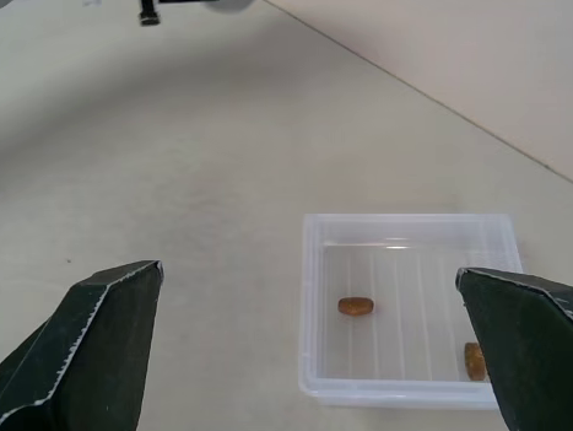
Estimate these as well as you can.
Query: how far away is the spot at (519,247) from the box at (412,308)
I need it in centimeters.
Result: 7.3
Query: how far apart the spot at (544,265) and the spot at (318,87)
I need it in centimeters.
Result: 19.5
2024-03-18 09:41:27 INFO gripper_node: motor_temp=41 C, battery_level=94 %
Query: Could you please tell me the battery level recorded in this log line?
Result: The recorded battery level is 94 %.
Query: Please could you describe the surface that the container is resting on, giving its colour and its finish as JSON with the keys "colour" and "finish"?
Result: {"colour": "light grey-beige", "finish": "plain and smooth"}
Query: Determine whether the spot at (491,317) is located at a distance greater than 5 cm from the camera.
Result: yep
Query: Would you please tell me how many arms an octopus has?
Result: An octopus has eight arms.
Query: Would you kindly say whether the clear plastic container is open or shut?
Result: The clear plastic container is open at the top.
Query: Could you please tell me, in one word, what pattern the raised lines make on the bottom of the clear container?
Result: Stripes
Query: What distance separates the box at (412,308) from the camera in centimeters?
Result: 25.7
